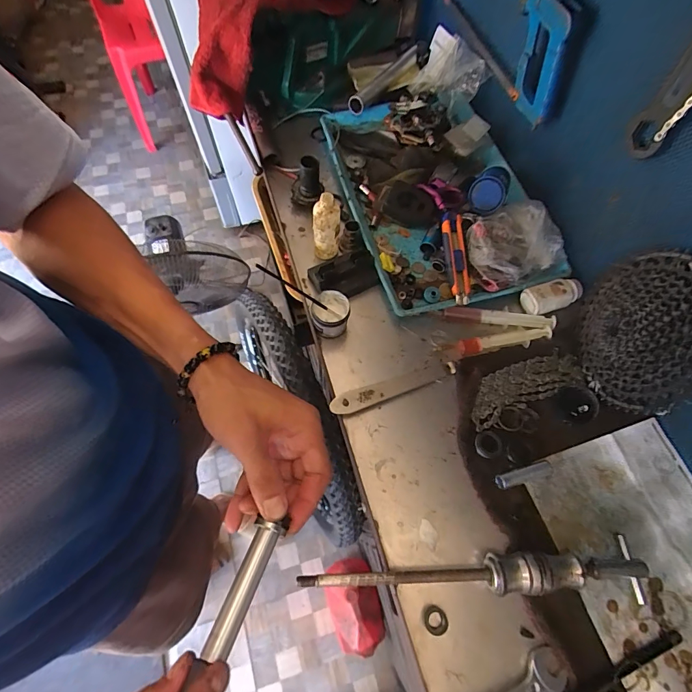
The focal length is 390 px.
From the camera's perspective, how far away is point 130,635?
428 mm

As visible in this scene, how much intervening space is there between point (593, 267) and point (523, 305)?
0.358 ft

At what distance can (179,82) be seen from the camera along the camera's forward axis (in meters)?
1.093

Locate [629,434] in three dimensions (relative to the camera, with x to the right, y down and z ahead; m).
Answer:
(0.379, 0.118, 0.517)

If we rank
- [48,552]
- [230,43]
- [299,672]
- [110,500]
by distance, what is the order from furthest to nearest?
[299,672] → [230,43] → [110,500] → [48,552]

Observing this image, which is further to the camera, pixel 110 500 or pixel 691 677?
pixel 691 677

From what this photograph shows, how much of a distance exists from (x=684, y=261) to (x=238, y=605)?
1.820 ft

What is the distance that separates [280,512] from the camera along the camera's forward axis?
275 mm

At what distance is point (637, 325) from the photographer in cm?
44.8

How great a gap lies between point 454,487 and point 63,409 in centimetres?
42.9

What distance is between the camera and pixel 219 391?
0.286 m

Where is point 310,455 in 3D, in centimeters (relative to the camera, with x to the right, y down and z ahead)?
(-2.8, 8.6, 30.0)

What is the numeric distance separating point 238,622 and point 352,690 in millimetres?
1168

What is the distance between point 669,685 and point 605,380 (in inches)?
13.23

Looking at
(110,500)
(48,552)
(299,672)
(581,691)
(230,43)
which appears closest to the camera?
(48,552)

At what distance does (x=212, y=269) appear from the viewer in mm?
1384

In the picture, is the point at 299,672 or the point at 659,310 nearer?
the point at 659,310

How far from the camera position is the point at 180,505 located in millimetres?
485

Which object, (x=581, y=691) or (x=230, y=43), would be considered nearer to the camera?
(x=581, y=691)

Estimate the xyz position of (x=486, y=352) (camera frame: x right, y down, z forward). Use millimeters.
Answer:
(207, 10, 570)

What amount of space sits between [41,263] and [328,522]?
89.6 centimetres

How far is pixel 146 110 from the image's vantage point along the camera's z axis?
2035mm

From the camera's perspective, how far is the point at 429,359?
572mm
